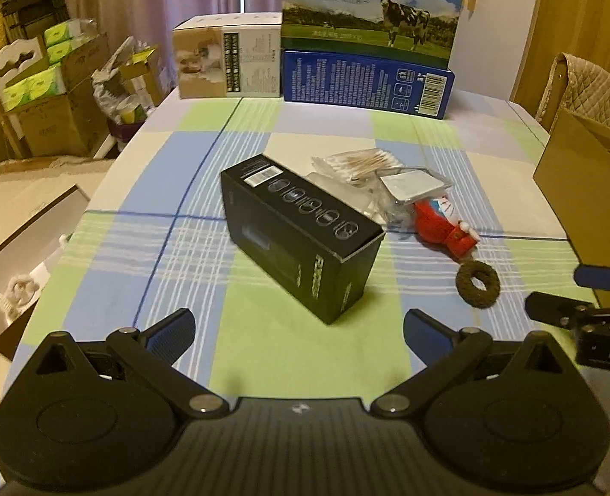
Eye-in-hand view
<question>how far away is the small silver-lidded case @ <416, 185> from the camera in this shot
[A] 62.0 cm [B] 21.7 cm [C] 43.7 cm [D] 30.8 cm</question>
<answer>D</answer>
<question>From the camera, how far is the pale box @ <227, 61>?
[A] 24.4 cm [B] 44.5 cm</question>
<answer>B</answer>
<question>I'd like the distance from the camera to the surface at <460, 126>.
[A] 332.0 cm [B] 174.3 cm [C] 91.5 cm [D] 48.0 cm</question>
<answer>D</answer>
<question>The black box @ <300, 236> to the small silver-lidded case @ <416, 185>, how far?
[A] 46.1 cm [B] 27.6 cm [C] 16.5 cm</question>
<answer>C</answer>
<question>what's the real distance the surface at <369, 308> to the pale box @ <227, 61>
[A] 18.1 cm [B] 28.0 cm [C] 43.5 cm</question>
<answer>C</answer>
<question>Estimate the distance between the camera and the black box @ <300, 236>.
[A] 29.3 cm [B] 20.4 cm</question>
<answer>B</answer>
<question>Is the surface at <378, 42> set back farther from the camera than the surface at <255, 81>?
[A] Yes [B] No</question>
<answer>B</answer>
